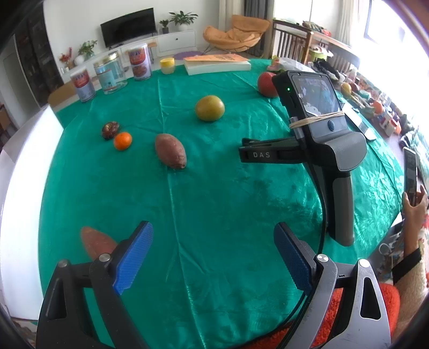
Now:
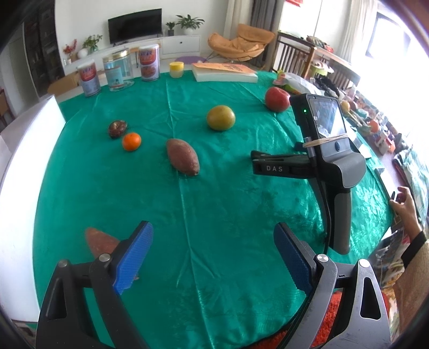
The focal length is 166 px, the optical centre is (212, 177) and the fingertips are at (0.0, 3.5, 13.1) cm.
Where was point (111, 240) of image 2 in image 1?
[103, 237]
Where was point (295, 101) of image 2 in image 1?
[277, 79]
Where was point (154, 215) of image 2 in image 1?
[145, 211]
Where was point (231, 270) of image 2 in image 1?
[221, 264]
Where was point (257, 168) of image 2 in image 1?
[243, 156]
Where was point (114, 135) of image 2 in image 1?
[107, 136]
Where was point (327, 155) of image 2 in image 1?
[319, 136]
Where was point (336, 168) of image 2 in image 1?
[329, 149]
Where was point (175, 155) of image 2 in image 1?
[161, 149]
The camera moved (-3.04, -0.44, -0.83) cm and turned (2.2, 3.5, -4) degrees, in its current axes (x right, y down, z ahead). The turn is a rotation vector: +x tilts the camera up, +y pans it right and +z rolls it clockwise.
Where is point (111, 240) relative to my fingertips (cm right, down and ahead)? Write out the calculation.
Same point in image 1: (103, 237)
Lens distortion: too large to triangulate
Estimated depth ~ 14.8 cm
Right of the camera ~ -11.0 cm
Down from the camera ~ 6.9 cm
From the fingertips = (right, down, depth) - fingertips = (-11.0, 6.9, 14.8) - (0.0, 3.5, 13.1) = (-11.0, 3.4, 1.7) cm
Would the fingertips close on that exact spot? no
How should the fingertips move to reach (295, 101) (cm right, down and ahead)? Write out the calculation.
Same point in image 1: (277, 79)
Lens distortion: too large to triangulate
Estimated depth ~ 16.6 cm
Right of the camera ~ 10.0 cm
Down from the camera ~ -9.2 cm
From the fingertips = (right, down, depth) - fingertips = (10.0, -9.2, 16.6) - (0.0, 3.5, 13.1) = (10.0, -12.7, 3.5) cm
Would the fingertips close on that exact spot? no
